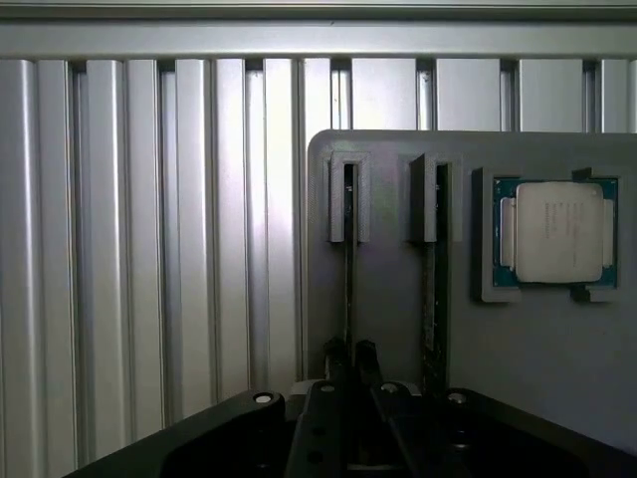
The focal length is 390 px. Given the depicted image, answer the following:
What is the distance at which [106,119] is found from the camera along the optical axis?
17.8 centimetres

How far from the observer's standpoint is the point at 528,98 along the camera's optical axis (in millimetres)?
182

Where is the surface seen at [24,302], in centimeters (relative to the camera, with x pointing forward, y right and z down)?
(17.7, -13.4, 2.7)

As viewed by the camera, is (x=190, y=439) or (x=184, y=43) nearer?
(x=190, y=439)

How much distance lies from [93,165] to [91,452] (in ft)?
0.43

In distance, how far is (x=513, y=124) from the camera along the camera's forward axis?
18.4cm

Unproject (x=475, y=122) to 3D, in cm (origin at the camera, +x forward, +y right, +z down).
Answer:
(18.1, 7.3, -5.6)

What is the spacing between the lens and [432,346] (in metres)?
0.17

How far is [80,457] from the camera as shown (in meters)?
0.18

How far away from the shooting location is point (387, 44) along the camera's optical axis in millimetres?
180

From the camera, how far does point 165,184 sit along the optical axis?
0.18 meters

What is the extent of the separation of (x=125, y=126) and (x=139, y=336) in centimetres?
9.6

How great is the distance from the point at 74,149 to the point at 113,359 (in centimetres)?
9.9

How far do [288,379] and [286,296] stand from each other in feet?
0.13

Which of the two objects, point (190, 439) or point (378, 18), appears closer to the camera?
point (190, 439)

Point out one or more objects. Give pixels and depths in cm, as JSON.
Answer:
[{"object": "grey holder tray", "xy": [399, 299], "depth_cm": 17.5}, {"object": "processor chip", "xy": [558, 231], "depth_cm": 16.4}, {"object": "ram", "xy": [348, 269], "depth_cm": 17.1}]

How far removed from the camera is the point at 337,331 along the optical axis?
0.17 metres
